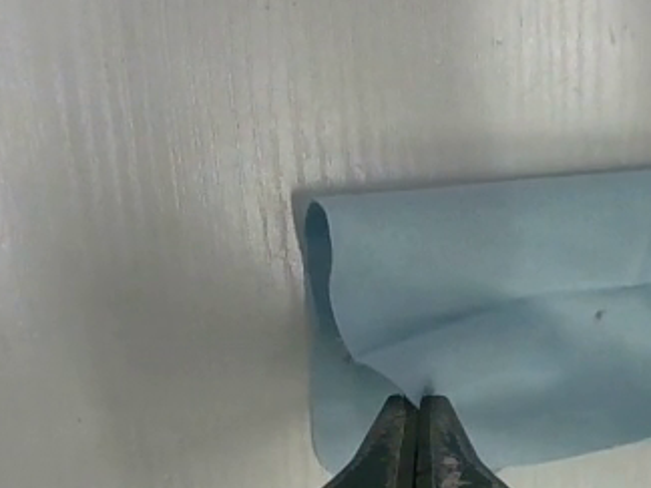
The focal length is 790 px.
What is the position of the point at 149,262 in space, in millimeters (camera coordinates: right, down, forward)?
(-30, 3, 140)

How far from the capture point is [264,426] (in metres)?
0.152

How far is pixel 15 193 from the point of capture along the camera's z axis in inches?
5.20

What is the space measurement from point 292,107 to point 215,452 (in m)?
0.066

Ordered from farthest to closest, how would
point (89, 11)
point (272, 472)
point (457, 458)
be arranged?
point (272, 472) > point (89, 11) > point (457, 458)

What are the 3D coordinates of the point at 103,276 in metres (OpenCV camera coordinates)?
(-0.037, 0.006, 0.138)

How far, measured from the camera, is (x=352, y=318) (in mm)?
147

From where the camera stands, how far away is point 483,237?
0.151 metres

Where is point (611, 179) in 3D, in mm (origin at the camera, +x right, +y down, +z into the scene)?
(60, -14, 159)

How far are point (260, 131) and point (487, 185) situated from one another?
0.148 ft

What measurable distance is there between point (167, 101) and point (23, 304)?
0.041m

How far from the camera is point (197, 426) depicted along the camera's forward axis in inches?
5.85

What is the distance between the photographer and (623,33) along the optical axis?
15.8 cm

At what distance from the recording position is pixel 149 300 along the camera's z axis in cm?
14.1

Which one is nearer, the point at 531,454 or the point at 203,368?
the point at 203,368

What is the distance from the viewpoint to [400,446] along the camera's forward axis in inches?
4.36

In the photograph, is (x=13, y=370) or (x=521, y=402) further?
(x=521, y=402)

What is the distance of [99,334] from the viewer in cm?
14.0

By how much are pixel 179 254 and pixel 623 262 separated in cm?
9.1

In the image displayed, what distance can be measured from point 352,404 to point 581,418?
54 mm

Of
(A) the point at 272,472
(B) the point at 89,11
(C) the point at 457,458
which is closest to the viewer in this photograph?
(C) the point at 457,458

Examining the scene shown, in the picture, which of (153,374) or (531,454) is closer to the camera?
(153,374)
